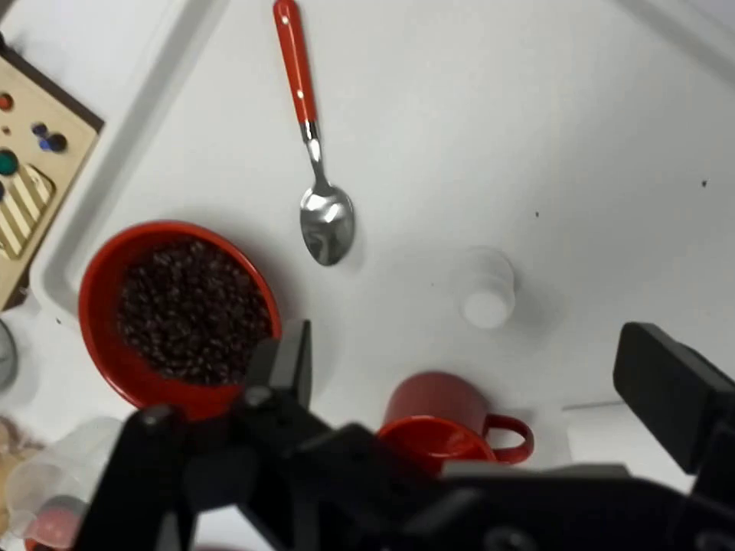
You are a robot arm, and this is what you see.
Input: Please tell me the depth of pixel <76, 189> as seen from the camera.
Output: I'd estimate 475 mm.
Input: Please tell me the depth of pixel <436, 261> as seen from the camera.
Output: I'd estimate 416 mm.
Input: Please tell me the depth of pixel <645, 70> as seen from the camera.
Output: I'd estimate 370 mm.
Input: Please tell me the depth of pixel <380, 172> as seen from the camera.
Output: I'd estimate 409 mm.
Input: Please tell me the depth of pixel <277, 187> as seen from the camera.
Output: I'd estimate 426 mm.
